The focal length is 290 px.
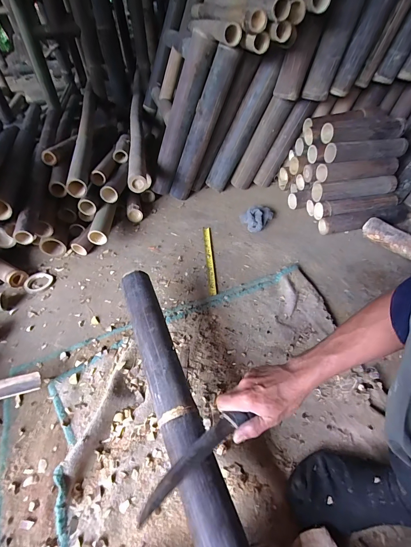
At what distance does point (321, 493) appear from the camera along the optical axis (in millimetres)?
461

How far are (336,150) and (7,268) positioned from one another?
100.9 centimetres

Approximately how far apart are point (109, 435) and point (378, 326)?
502 mm

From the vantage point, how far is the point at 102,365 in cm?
65.1

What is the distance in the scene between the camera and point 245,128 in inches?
38.08

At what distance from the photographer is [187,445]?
434 mm

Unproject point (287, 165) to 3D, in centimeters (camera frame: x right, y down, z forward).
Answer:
(29.4, -38.8, 105.2)

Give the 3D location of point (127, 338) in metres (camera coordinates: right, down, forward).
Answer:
(-0.184, 0.153, 0.697)

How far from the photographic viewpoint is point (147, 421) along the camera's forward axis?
1.858 ft

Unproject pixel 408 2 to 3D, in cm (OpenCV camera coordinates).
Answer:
(51.4, -68.7, 74.3)

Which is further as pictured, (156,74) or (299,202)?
(156,74)

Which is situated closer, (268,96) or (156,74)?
(268,96)

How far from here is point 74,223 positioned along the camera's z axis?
949 mm

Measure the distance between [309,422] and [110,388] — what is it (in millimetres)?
395

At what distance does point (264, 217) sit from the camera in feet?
3.15

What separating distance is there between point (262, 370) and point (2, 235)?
80.6 centimetres

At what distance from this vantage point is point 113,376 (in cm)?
61.7

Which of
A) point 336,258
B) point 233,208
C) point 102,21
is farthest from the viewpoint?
point 102,21

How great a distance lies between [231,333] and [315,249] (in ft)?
1.28

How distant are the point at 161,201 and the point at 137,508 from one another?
89.7cm

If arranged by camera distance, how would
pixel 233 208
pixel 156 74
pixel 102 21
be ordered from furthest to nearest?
pixel 102 21 → pixel 156 74 → pixel 233 208

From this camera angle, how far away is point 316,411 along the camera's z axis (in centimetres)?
57.1

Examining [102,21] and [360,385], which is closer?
[360,385]
